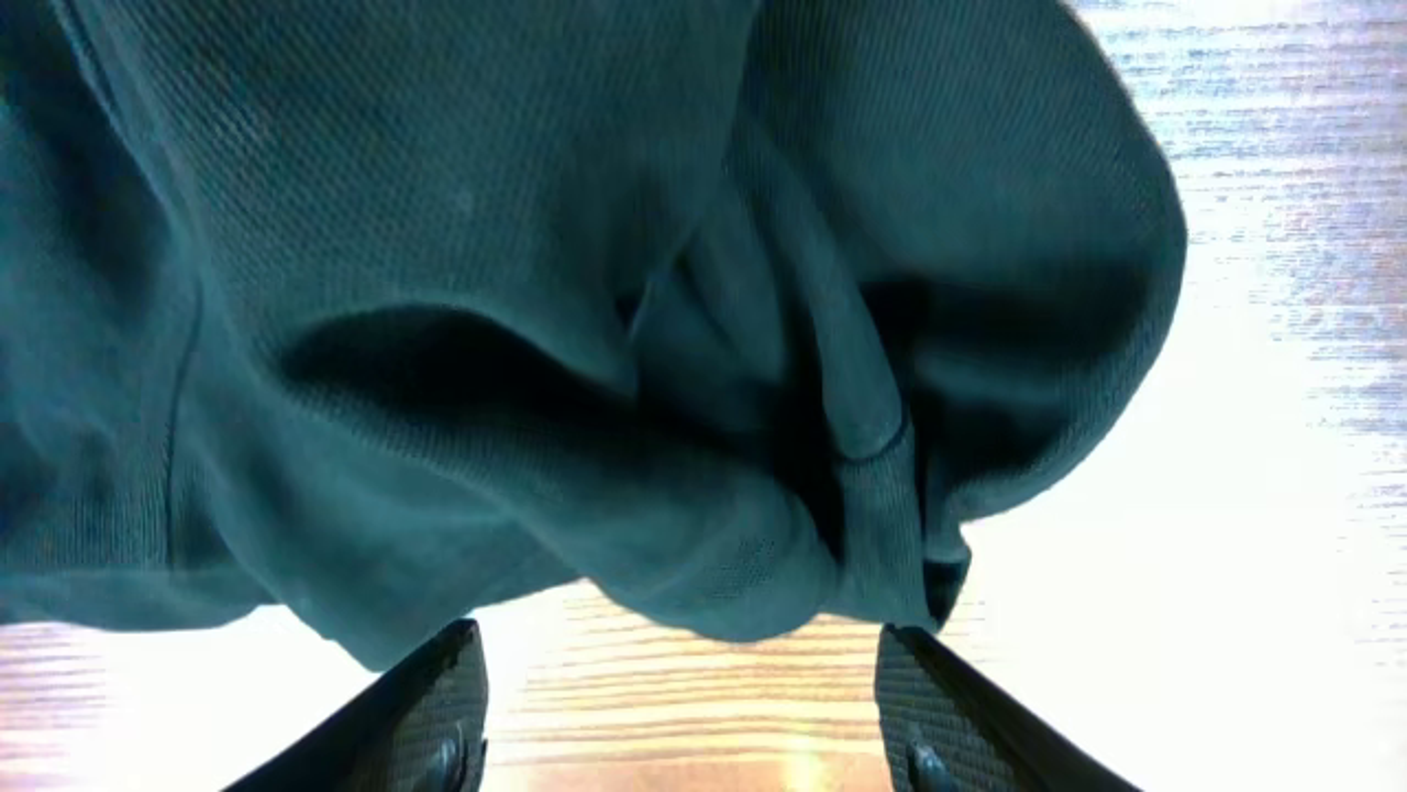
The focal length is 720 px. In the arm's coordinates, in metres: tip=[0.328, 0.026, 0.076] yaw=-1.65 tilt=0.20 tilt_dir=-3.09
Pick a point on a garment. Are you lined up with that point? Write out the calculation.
Garment: pixel (755, 282)
Where the gripper would land: (690, 383)
Gap right in the image ≈ 0.012 m
Gap up in the image ≈ 0.020 m
Image right, in the arm's axes = (cos(yaw), sin(yaw)) = (cos(-1.65), sin(-1.65)) = (-0.079, -0.997)
Image up, in the arm's axes = (-sin(yaw), cos(yaw)) = (0.997, -0.079)
Move = gap right · image right + gap up · image up = 0.012 · (-0.079, -0.997) + 0.020 · (0.997, -0.079) = (0.019, -0.014) m
Target = tip + move = (0.328, 0.026) + (0.019, -0.014) = (0.347, 0.012) m
Length of the move = √(0.019² + (-0.014)²) = 0.024 m
Lined up (within 0.02 m)? 0.024 ≥ 0.02, so no
